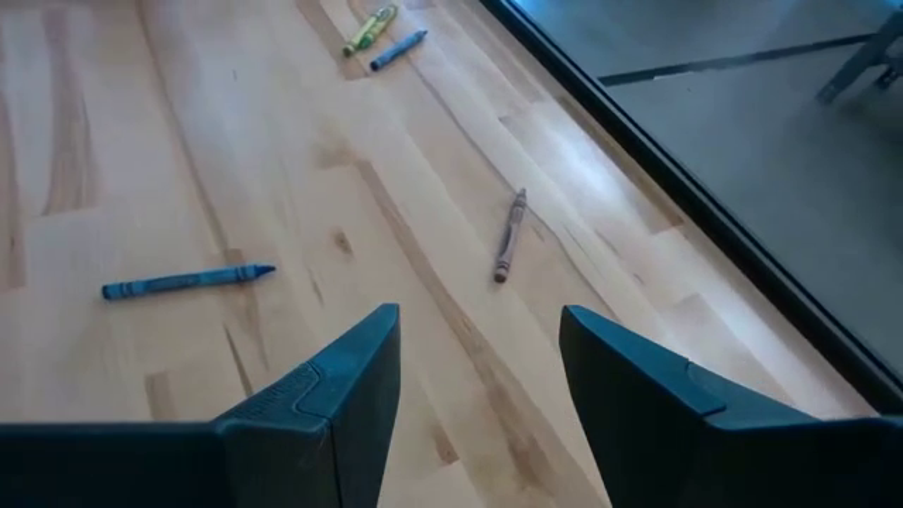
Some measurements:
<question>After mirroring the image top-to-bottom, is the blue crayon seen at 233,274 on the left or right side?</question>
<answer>Left</answer>
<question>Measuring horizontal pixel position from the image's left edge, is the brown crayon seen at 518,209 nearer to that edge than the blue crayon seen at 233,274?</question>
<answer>No</answer>
